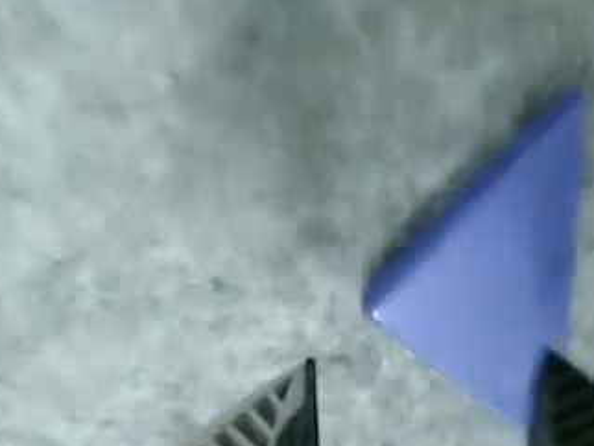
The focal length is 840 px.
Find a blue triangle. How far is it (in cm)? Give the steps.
Position in the image: (489, 268)
Opposite edges: (434, 367), (584, 168)
Size in the image = √((584 - 434)² + (367 - 168)²) = 249 px
Real size ≈ 4.2 cm
Distance from the camera = focal length · real size / size in the image = 840 · 4.2 / 249 = 14.2 cm
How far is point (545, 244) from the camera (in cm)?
13.7
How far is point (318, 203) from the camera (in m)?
0.133
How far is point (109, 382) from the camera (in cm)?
14.7
